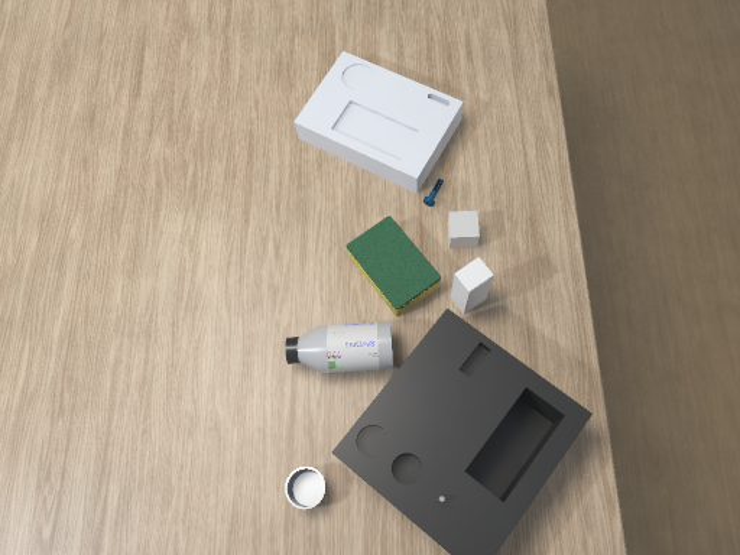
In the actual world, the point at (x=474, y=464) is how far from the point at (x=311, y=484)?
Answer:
18cm
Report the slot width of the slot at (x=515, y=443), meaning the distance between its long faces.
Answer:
5cm
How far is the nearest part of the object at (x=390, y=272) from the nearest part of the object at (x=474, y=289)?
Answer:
2cm
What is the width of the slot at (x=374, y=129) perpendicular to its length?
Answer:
5cm
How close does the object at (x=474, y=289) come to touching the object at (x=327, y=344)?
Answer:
8cm
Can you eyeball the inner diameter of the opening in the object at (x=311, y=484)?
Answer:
4cm
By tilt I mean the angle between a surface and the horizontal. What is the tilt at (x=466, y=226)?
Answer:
0 deg
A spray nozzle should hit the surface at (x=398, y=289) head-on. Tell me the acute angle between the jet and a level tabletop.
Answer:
90 deg
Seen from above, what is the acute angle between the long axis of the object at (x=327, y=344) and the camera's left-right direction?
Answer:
2 deg
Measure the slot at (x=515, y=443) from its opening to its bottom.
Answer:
6cm
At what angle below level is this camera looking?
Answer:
69 deg
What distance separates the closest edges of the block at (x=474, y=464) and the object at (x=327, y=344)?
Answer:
1cm
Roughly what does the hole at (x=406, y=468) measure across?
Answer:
3cm
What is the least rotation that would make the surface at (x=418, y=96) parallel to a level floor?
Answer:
0 deg
